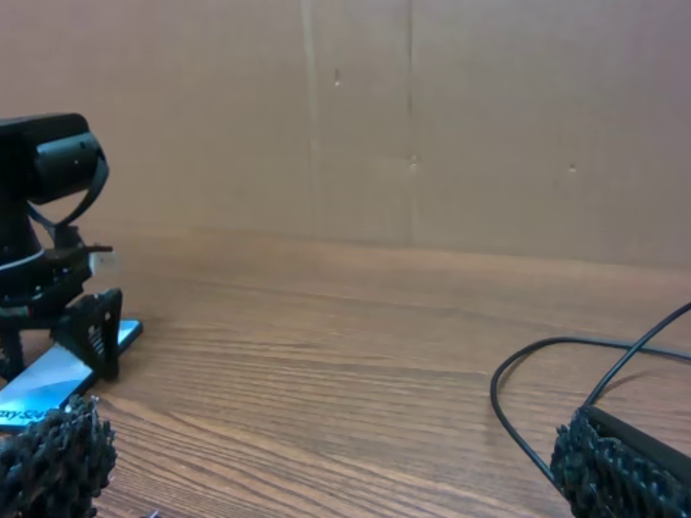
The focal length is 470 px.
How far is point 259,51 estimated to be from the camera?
623 mm

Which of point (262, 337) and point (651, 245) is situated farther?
point (651, 245)

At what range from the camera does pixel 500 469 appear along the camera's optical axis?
308 mm

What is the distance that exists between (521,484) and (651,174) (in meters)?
0.391

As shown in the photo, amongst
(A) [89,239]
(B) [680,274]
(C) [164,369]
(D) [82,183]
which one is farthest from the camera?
(A) [89,239]

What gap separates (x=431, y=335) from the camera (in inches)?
17.84

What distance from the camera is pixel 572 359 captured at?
406 mm

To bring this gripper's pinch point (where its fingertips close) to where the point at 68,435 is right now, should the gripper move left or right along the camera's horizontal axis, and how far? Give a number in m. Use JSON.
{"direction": "left", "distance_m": 0.047}

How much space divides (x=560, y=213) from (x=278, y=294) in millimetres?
353

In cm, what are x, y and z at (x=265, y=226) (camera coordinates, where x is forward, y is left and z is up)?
(72.7, 12.4, 5.1)

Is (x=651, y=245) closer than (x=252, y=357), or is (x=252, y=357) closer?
(x=252, y=357)

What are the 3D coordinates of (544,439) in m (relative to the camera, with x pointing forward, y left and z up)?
(0.328, -0.140, -0.127)

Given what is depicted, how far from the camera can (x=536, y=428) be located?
1.108 ft

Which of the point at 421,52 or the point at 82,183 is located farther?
the point at 421,52

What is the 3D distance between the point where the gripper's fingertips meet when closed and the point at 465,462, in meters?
0.257

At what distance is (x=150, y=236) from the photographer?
76.9 cm

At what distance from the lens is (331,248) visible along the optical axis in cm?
66.9

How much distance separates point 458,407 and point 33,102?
0.865 metres

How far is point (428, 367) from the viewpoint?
0.410 meters

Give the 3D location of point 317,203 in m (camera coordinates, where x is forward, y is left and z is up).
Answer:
(0.679, 0.041, 0.081)

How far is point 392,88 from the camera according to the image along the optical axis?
57.9 centimetres

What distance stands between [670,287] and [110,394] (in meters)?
0.572

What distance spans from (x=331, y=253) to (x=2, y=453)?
583mm

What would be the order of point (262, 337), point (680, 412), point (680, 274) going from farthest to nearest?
point (680, 274)
point (262, 337)
point (680, 412)

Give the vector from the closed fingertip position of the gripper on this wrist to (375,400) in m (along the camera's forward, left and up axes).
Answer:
(0.281, -0.025, -0.080)

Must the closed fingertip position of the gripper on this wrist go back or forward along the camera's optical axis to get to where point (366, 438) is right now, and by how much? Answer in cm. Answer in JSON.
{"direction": "forward", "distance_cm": 24.7}

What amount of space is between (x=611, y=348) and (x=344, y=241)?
37.5cm
